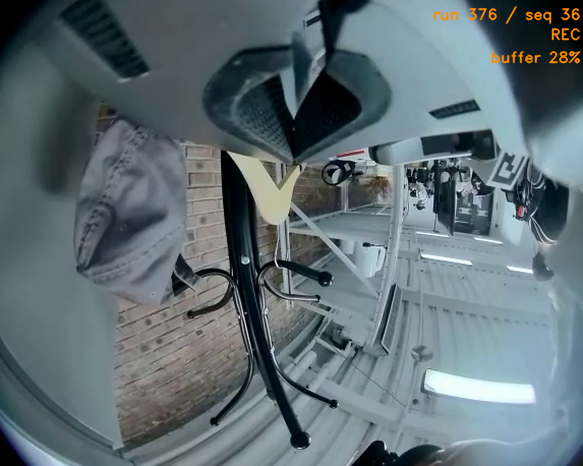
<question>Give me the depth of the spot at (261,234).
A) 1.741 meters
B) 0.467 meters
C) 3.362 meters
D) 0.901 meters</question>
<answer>D</answer>
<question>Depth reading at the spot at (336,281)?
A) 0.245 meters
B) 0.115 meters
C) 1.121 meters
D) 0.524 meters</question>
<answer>C</answer>
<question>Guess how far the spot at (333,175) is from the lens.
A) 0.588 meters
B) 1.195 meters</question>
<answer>B</answer>
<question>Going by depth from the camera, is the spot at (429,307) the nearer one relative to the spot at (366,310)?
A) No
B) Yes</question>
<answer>A</answer>
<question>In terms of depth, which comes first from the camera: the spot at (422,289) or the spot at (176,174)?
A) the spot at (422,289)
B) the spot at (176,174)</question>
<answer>B</answer>
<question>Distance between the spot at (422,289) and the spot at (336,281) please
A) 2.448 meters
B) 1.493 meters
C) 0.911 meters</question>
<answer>A</answer>
